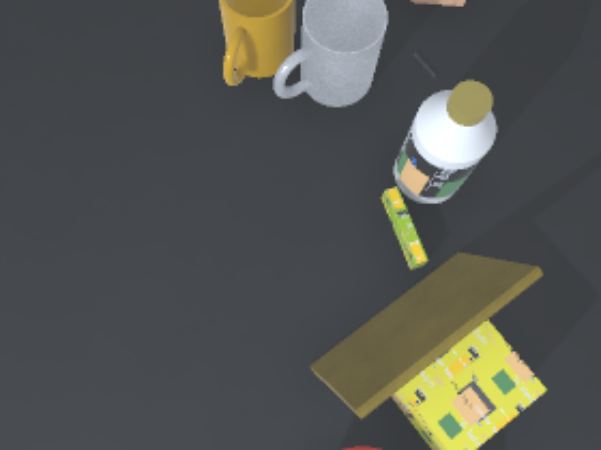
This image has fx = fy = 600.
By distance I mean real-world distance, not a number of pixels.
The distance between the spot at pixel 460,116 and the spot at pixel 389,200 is 12.0 centimetres.
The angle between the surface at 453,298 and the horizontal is 65°.
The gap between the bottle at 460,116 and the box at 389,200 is 0.8 centimetres.
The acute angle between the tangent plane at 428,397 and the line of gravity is 89°.
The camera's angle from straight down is 17°.
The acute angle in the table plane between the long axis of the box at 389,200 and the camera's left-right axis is 71°.
